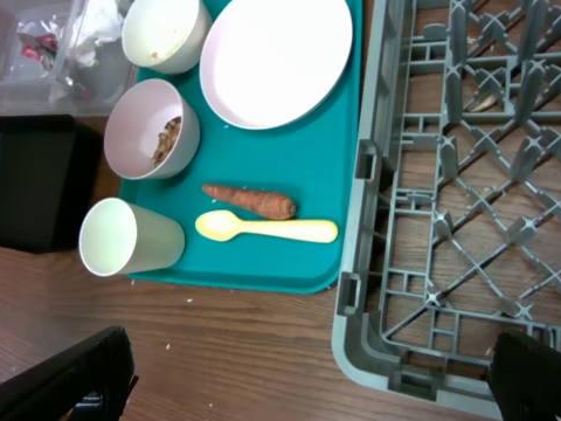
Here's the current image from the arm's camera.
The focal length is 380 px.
Now find how far the surface at <267, 191> is from the surface at <91, 22>.
[1] 26.1 centimeters
[2] 18.4 centimeters
[3] 52.4 centimeters
[4] 36.9 centimeters
Answer: 4
What is the distance between the surface at <553, 340> and the surface at <274, 94>, measured point to point?
[1] 34.8 centimeters
[2] 55.1 centimeters
Answer: 1
Work out how far the surface at <553, 340> is from the camera's viewpoint.
[1] 126.7 centimeters
[2] 57.8 centimeters
[3] 26.4 centimeters
[4] 12.0 centimeters
Answer: 3
Judging from the image, how far is the surface at <97, 260> from the surface at <48, 83>?
[1] 24.4 centimeters
[2] 16.8 centimeters
[3] 35.4 centimeters
Answer: 1
depth from camera for the surface at <97, 260>
[1] 12.7 centimeters
[2] 26.8 centimeters
[3] 39.0 centimeters
[4] 18.5 centimeters
Answer: 3
Compared with the surface at <91, 22>, is the surface at <274, 94> closer to the camera?
[1] No
[2] Yes
Answer: 2
Need the closer of the surface at <267, 191> and the surface at <417, 344> to the camera.
[1] the surface at <417, 344>
[2] the surface at <267, 191>
Answer: 1
Find the distance between the surface at <48, 83> and the camera.
[1] 48.0 centimeters
[2] 32.5 centimeters
Answer: 1
